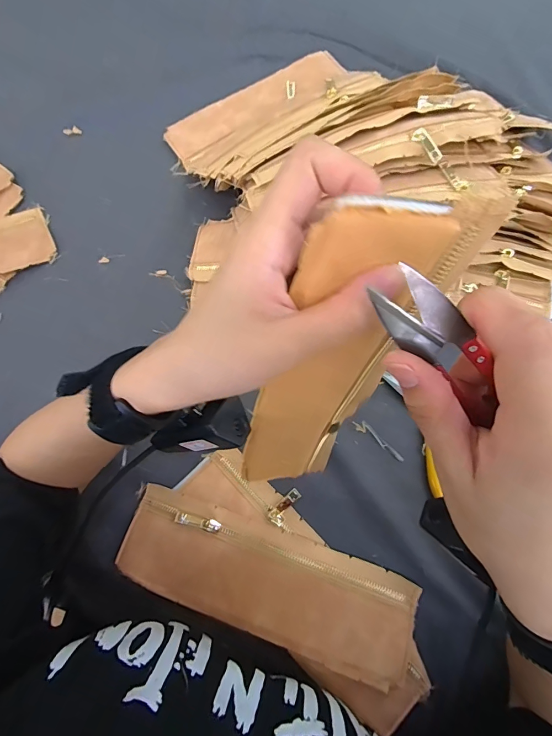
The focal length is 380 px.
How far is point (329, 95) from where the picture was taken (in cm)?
44.1

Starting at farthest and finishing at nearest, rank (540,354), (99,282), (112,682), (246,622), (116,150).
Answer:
(116,150) > (99,282) > (246,622) > (112,682) > (540,354)

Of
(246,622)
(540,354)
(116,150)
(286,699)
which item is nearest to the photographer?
(540,354)

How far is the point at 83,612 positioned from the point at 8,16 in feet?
2.485

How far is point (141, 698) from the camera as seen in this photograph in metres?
0.219

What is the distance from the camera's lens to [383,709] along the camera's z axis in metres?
0.298

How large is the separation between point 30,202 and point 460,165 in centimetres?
48.6

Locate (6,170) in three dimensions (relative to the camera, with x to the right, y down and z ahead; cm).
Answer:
(-33.0, -24.3, 47.0)

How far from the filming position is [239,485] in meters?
0.345

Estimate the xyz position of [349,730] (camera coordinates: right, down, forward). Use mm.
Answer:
(48, 240, 253)

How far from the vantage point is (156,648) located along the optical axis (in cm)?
25.3

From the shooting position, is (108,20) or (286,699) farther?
(108,20)

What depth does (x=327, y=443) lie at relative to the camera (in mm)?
307

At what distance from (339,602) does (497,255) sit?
35.0 centimetres

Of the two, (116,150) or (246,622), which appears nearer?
(246,622)

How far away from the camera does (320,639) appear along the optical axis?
11.93 inches

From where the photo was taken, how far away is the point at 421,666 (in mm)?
305

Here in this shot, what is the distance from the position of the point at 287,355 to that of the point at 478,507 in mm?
93

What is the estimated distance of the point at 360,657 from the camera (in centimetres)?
30.3

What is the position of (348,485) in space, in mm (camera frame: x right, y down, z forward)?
(68, 111, 359)

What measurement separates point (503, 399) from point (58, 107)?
2.057 feet

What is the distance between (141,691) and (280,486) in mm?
171
